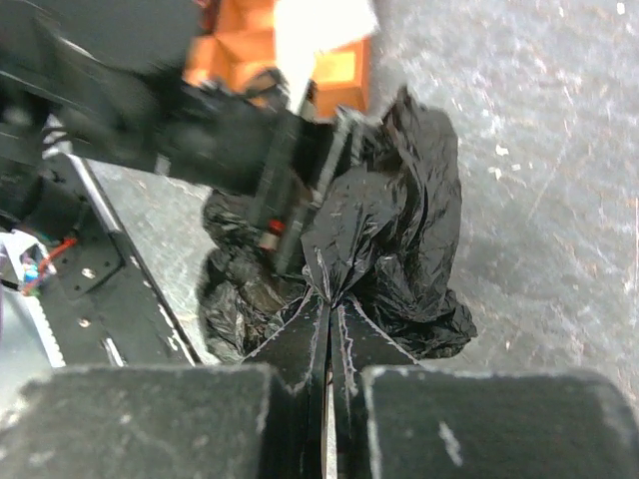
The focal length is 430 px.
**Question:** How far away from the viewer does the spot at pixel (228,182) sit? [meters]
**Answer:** around 0.25 m

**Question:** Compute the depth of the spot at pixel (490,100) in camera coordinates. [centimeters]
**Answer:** around 43 cm

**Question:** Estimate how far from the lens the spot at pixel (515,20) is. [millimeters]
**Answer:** around 454 mm

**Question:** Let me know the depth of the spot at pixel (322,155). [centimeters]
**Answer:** around 23 cm

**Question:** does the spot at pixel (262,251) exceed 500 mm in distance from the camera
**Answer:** nope

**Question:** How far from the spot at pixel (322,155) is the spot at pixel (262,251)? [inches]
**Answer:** around 3 in

